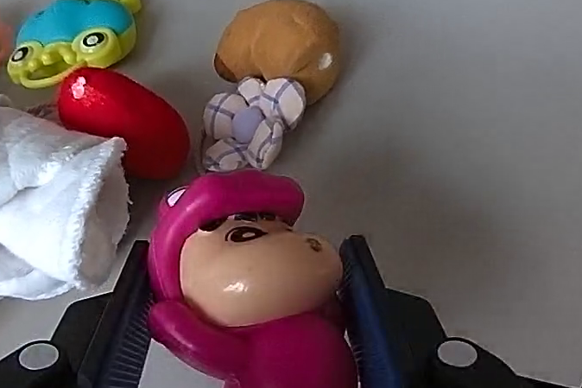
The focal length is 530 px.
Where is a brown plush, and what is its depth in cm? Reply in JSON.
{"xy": [283, 38], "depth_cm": 17.8}
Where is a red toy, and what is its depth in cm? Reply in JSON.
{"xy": [97, 100], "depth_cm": 15.5}
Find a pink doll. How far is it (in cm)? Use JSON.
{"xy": [245, 288], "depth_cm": 9.1}
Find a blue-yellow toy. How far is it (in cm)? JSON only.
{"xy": [91, 26], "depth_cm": 20.5}
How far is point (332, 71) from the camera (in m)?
0.183
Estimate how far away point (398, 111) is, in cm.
18.4
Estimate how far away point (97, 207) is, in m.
0.118
